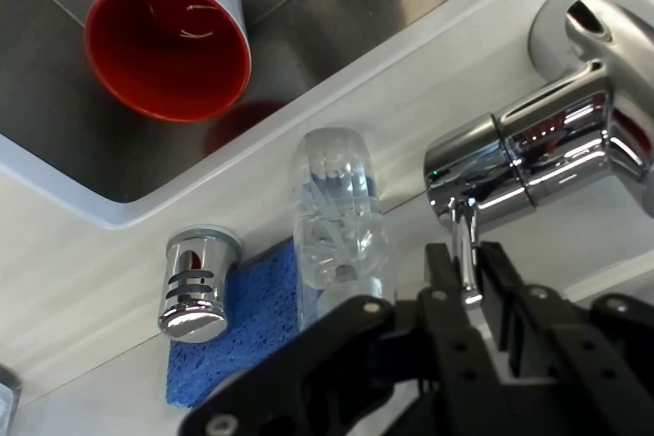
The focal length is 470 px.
Is the chrome cap at x=199, y=281 less or more of a hazard to an arm working on the left side of the view than to one on the right?
more
If I poke the left side of the chrome cap at x=199, y=281, as seen in the image, does it move closer to the thin lever at x=465, y=239?
yes
If the thin lever at x=465, y=239 stays put and the blue sponge at x=249, y=327 is nudged so they touch, which way is the blue sponge at x=249, y=327 nudged, left or right, as the camera sees it?
right
Suppose both were swapped for identical balls at the same spots. Which ball would appear tinier, the chrome cap at x=199, y=281 or the thin lever at x=465, y=239?
the chrome cap
